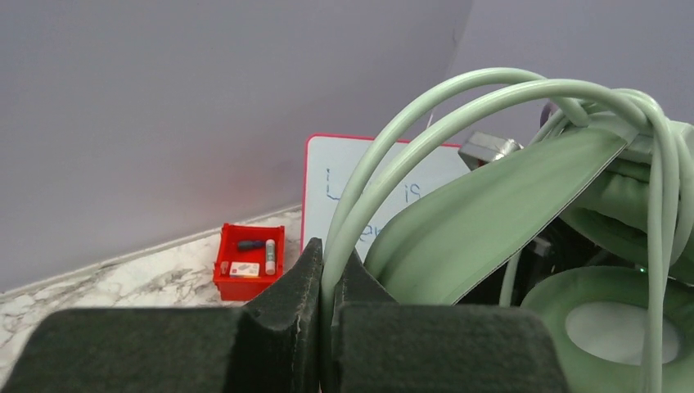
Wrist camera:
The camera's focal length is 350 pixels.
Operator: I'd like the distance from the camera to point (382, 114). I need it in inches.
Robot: roughly 34.5 in
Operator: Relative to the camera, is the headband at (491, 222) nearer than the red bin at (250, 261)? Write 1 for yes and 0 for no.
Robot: 1
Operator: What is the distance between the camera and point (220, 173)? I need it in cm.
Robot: roughly 71.8 cm
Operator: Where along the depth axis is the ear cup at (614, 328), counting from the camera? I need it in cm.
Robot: roughly 18.1 cm
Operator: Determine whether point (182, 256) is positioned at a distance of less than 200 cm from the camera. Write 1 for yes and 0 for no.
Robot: 1
